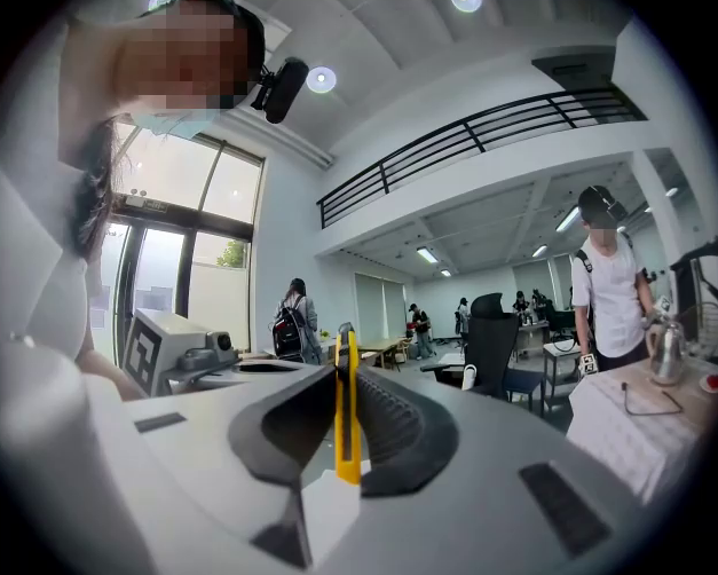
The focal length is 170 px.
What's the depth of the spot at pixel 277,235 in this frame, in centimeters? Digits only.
274.6
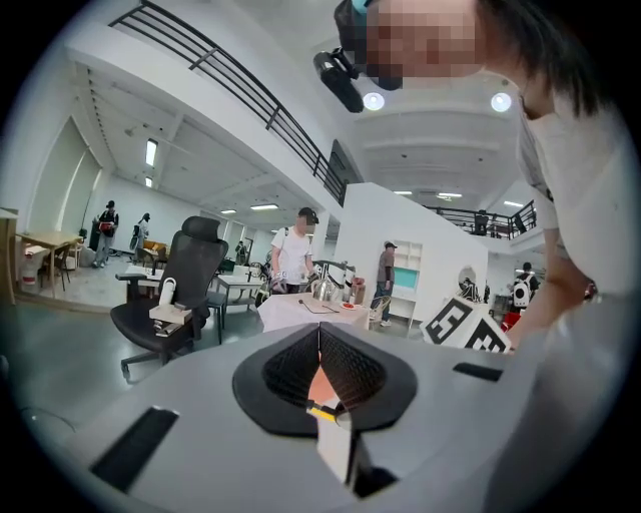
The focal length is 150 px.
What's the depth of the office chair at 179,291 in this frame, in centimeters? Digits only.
84.9
